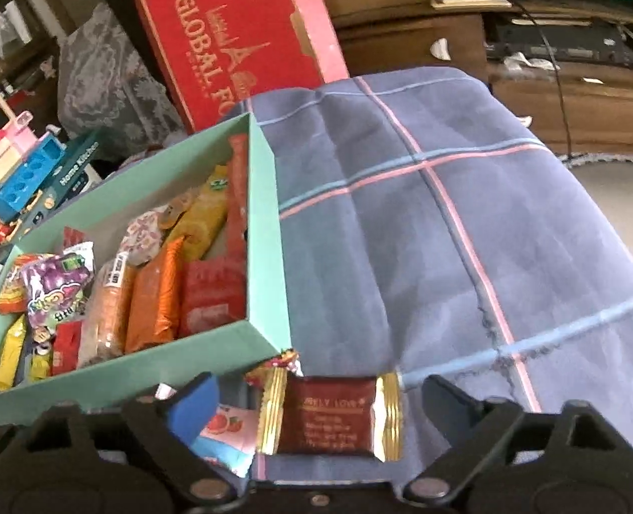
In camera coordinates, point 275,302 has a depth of 22.5 cm.
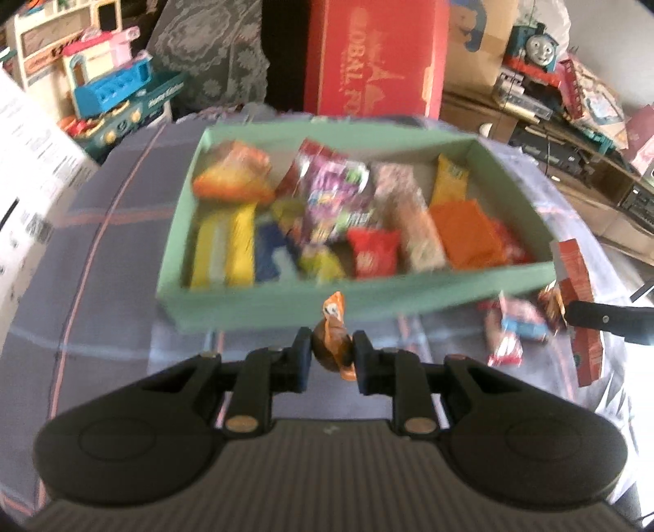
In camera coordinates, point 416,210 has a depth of 29.0 cm.
